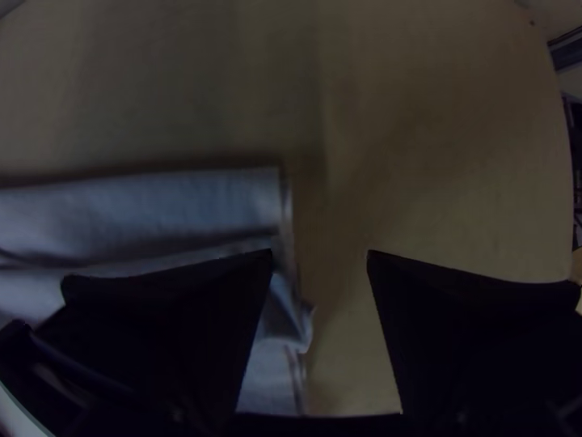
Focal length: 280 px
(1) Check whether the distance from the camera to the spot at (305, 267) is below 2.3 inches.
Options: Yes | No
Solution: No
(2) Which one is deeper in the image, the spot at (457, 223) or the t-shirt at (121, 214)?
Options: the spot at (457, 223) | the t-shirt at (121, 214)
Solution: the spot at (457, 223)
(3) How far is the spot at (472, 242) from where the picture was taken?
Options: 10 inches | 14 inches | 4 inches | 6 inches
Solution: 6 inches
